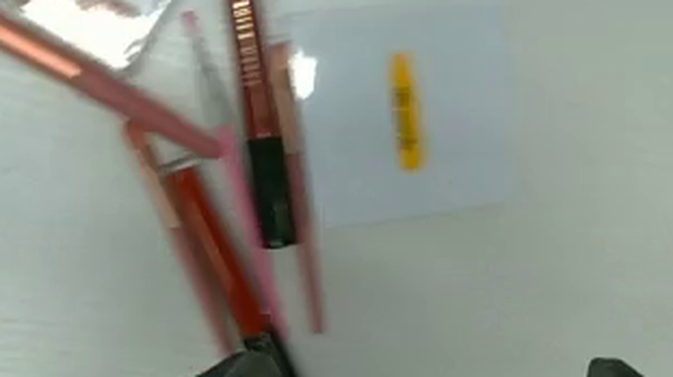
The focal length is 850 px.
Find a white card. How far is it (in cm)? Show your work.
Pixel: (403, 115)
Edges: (391, 8), (416, 215)
Apparent size = sqrt((416 - 391)^2 + (215 - 8)^2) = 209 px
Physical size: about 7.2 cm
Depth = focal length * physical size / apparent size = 850 * 7.2 / 209 = 29.3 cm
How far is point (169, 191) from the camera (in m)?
0.287
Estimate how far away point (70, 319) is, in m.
0.287
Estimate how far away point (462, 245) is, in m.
0.324
